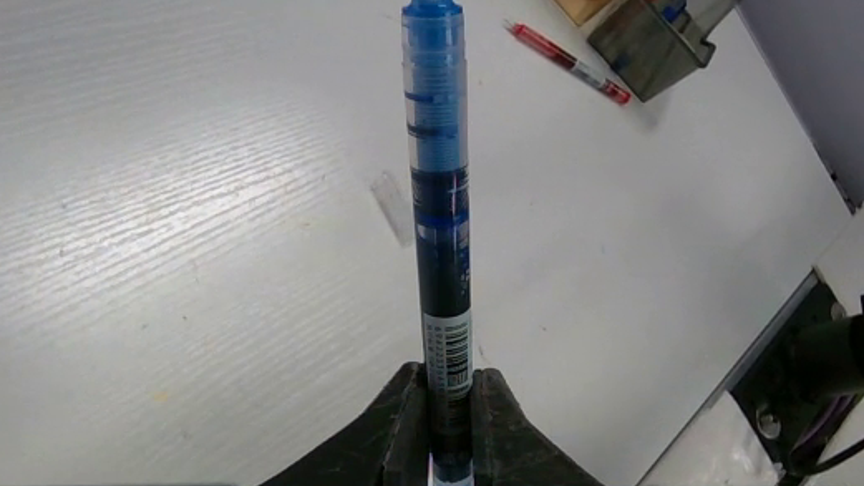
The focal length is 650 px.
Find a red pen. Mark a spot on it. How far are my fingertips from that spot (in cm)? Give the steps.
Where the fingertips would meet: pixel (451, 378), depth ≈ 14.9 cm
Red pen: pixel (523, 32), depth ≈ 47.8 cm
Ahead = object depth - fingertip depth = 47.8 - 14.9 = 32.9 cm
Right of the fingertips ≈ 4.0 cm
Down from the fingertips ≈ -22.0 cm
Distance = √(ahead² + right² + down²) = √(32.9² + 4.0² + (-22.0)²) = 39.8 cm
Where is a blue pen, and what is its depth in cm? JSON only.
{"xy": [433, 20], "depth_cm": 9.3}
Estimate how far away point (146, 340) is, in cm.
29.3
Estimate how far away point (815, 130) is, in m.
0.736
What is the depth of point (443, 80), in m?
0.097
